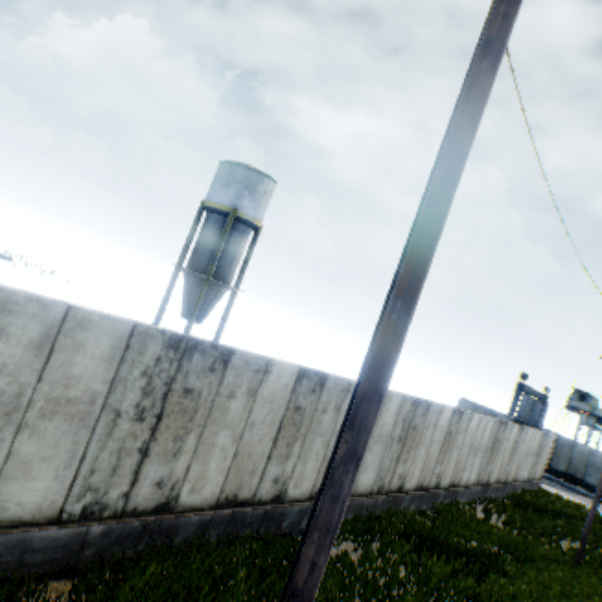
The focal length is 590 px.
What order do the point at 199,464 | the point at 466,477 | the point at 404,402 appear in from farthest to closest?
the point at 466,477
the point at 404,402
the point at 199,464

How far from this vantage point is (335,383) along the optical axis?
46.2 feet

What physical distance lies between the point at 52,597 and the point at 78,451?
192 centimetres

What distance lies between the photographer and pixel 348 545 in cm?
1559

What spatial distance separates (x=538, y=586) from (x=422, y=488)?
4710 mm

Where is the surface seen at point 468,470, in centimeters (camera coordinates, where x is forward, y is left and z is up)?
(2576, -650, -658)

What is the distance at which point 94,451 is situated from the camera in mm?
8494

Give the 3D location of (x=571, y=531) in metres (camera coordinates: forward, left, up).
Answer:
(30.61, -12.19, -10.33)

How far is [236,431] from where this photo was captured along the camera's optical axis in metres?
11.3

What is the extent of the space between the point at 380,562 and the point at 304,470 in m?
2.91

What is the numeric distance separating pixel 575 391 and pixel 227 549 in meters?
62.1

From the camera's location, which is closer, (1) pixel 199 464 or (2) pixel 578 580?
(1) pixel 199 464

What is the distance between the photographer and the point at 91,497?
872 cm

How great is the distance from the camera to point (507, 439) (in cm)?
3003

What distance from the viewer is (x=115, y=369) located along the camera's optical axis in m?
8.32

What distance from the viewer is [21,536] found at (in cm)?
782

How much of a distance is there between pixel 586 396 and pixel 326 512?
220 feet

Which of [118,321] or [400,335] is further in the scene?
[118,321]

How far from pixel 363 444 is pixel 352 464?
0.17 meters

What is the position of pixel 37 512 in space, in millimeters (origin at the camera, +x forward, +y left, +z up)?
(7971, 3580, -2813)

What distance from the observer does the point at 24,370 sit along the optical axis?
710 centimetres

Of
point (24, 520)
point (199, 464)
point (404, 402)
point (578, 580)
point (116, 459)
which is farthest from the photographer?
point (578, 580)

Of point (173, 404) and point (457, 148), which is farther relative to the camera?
point (173, 404)
